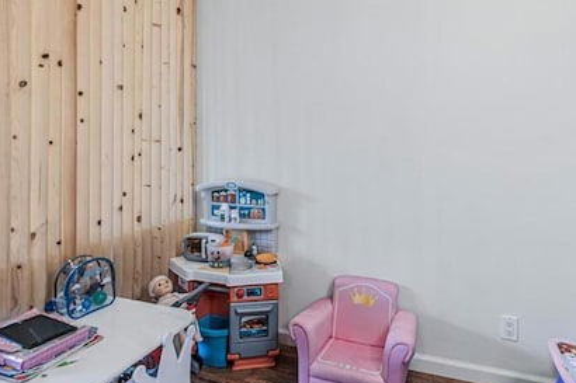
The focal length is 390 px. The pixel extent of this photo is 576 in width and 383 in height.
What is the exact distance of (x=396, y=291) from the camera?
7.64ft

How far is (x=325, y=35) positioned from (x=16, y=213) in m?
1.90

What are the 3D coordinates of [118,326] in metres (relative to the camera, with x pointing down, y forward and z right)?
(0.55, 1.74, -0.70)

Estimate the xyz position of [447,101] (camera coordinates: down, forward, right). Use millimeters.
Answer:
(-522, 2155, 926)

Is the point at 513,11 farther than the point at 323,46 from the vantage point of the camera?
No

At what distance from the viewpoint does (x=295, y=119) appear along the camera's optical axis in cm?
255

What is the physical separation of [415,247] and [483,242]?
1.25 ft

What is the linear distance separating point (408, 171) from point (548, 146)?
2.45ft

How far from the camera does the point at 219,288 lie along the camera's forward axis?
252 cm

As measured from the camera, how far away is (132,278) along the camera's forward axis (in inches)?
97.3

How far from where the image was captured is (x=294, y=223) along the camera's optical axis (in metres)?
2.64

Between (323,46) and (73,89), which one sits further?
(323,46)

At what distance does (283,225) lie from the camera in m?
2.67

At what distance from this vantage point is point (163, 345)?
5.26 feet

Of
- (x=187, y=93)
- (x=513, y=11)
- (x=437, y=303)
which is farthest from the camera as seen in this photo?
(x=187, y=93)

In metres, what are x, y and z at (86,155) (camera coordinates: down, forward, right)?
(-0.20, 2.09, -1.04)

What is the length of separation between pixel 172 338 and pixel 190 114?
5.50 feet

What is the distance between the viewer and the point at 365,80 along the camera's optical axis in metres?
2.34

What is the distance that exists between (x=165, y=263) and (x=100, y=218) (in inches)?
24.3

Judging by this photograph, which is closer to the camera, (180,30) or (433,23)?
(433,23)

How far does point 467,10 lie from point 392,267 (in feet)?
5.13

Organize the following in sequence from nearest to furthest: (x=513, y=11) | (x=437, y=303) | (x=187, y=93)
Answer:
1. (x=513, y=11)
2. (x=437, y=303)
3. (x=187, y=93)

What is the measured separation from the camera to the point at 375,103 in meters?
2.33
